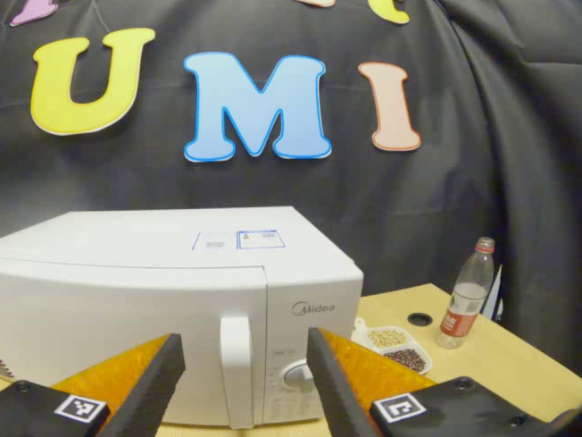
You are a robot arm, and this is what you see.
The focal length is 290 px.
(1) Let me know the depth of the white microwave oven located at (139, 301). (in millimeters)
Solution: 184 millimeters
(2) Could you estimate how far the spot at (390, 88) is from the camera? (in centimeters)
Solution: 74.3 centimeters
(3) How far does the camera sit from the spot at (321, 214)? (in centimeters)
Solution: 75.0 centimeters
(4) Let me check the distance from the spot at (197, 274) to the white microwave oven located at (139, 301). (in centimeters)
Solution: 5.1 centimeters
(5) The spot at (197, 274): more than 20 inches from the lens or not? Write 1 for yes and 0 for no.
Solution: 0
